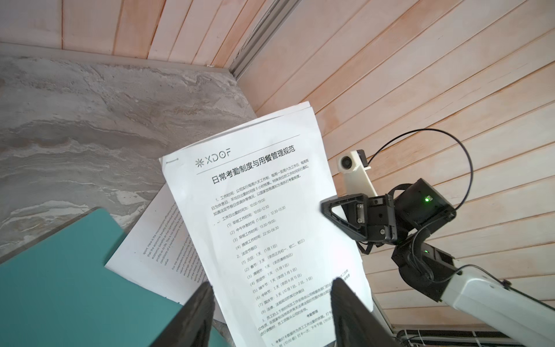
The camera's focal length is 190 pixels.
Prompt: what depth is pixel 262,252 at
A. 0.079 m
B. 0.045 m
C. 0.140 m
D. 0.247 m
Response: D

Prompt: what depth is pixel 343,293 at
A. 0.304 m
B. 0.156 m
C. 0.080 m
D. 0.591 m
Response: C

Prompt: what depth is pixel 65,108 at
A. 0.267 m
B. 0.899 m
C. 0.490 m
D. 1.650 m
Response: A

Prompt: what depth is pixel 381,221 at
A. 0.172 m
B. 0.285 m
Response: B

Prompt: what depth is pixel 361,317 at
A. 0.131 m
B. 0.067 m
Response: B

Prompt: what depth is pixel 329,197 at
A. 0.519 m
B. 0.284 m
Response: B

